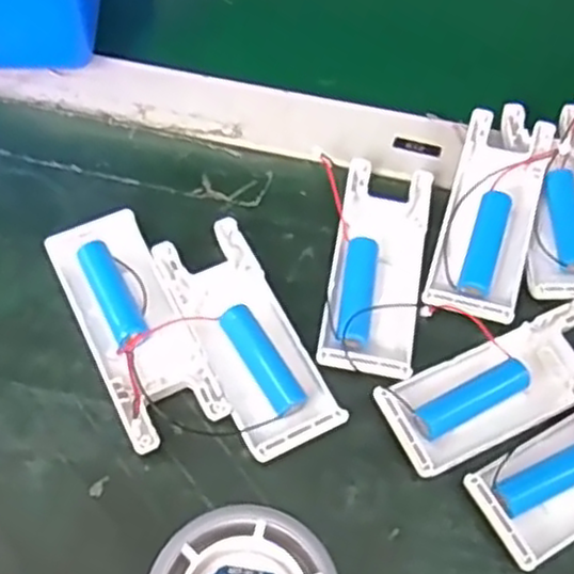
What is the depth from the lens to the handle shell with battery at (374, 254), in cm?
34.0
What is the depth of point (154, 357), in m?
0.31
